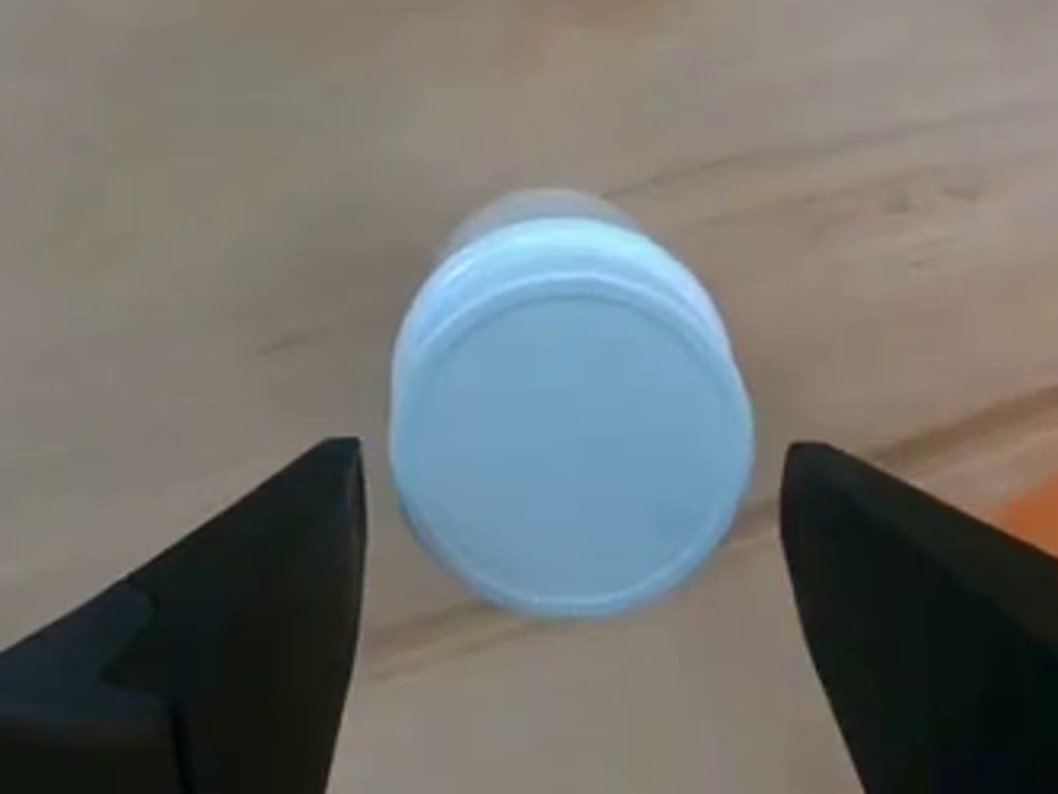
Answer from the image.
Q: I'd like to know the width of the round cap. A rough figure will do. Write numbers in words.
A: Three centimetres
